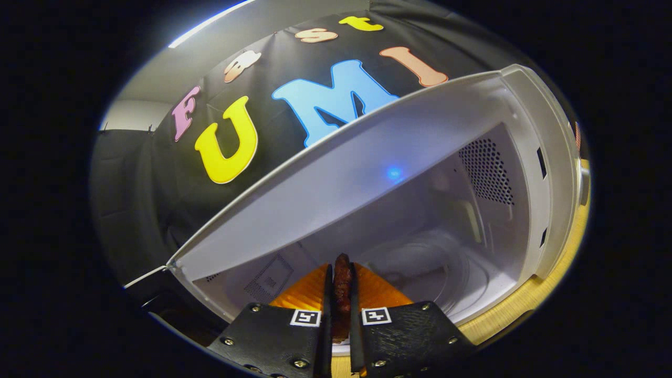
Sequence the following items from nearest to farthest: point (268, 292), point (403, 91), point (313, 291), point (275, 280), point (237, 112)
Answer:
point (313, 291) → point (268, 292) → point (275, 280) → point (403, 91) → point (237, 112)

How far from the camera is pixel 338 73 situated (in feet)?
1.438

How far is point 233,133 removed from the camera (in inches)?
19.14

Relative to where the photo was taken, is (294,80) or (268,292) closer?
(268,292)

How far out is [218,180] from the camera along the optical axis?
19.63 inches

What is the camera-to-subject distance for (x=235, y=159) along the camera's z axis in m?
0.489

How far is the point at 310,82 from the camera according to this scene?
0.448 meters

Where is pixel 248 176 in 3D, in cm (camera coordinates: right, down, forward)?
(-29.7, -7.2, 48.8)

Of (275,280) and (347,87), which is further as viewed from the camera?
(347,87)

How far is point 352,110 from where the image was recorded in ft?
1.451

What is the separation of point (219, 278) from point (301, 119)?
1.602ft

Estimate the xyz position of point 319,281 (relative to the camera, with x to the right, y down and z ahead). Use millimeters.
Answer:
(-15, 68, 106)

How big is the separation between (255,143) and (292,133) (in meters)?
0.129

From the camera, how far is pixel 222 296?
0.124 meters

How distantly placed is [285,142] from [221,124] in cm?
32.6

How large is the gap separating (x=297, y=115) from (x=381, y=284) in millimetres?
525

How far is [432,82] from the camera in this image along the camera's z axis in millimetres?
409
